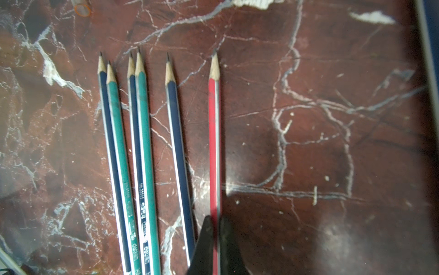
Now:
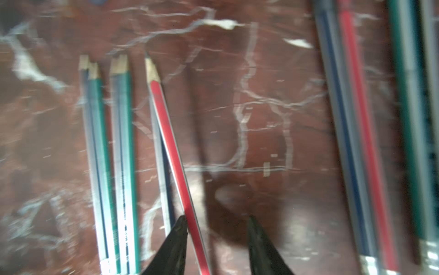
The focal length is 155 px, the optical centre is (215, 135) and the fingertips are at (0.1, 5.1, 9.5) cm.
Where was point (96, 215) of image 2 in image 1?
[119, 225]
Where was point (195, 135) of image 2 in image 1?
[221, 147]
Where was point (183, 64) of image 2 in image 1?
[206, 60]
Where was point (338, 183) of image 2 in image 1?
[432, 226]
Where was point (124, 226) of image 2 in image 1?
[144, 242]
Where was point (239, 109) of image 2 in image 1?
[279, 115]
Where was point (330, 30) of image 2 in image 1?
out of view
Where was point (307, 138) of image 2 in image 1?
[382, 157]
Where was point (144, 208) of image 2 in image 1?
[165, 224]
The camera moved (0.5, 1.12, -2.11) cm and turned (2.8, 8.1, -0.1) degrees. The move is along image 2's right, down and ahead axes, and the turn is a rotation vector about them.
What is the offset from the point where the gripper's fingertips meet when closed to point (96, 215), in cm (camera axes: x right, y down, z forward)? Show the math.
In image 1: (119, 225)
Lens distortion: small
Corrected for the turn = (119, 225) rotated by (-2.8, -8.1, 0.1) degrees = (81, 246)
Parallax in y = 246 - 215 = 31 px
Pixels from centre = 246 - 135 = 111 px
Depth = (focal length * move down - pixels from centre * move ahead) / parallax = (155 * 1.12 - 111 * (-2.11)) / 31 = (173.6 - (-234.21)) / 31 = 407.81 / 31 = 13.2 cm
Right of the camera: about -10.2 cm
Down from the camera: about 6.4 cm
Offset = (right, down, depth) - fingertips = (-10.2, 6.4, 13.2) - (0.1, 5.1, 9.5) = (-10.3, 1.3, 3.7) cm
If I closed now, would that point be between the fingertips? no
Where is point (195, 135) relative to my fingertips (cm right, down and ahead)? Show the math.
In image 1: (221, 147)
Lens distortion: small
Corrected for the turn = (221, 147) rotated by (-2.8, -8.1, 0.1) degrees = (199, 155)
Parallax in y = 155 - 135 = 20 px
Pixels from centre = 155 - 135 = 20 px
Depth = (focal length * move down - pixels from centre * move ahead) / parallax = (155 * 1.12 - 20 * (-2.11)) / 20 = (173.6 - (-42.2)) / 20 = 215.8 / 20 = 10.8 cm
Right of the camera = (x - centre x) * depth / focal length = (195 - 215) * 10.8 / 155 = -1.4 cm
Down from the camera = (y - centre y) * depth / focal length = (135 - 135) * 10.8 / 155 = 0.0 cm
Offset = (right, down, depth) - fingertips = (-1.4, 0.0, 10.8) - (0.1, 5.1, 9.5) = (-1.5, -5.1, 1.3) cm
If I closed now, would that point be between the fingertips? no
